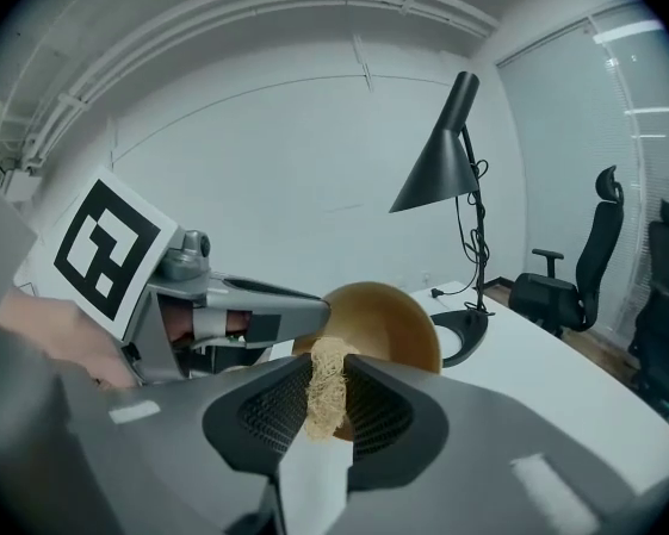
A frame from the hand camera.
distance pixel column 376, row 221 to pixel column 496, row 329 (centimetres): 114
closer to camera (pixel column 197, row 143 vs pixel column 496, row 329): pixel column 496, row 329
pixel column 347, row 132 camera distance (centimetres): 113
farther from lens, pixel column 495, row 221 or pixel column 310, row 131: pixel column 495, row 221
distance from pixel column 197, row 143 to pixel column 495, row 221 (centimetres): 265
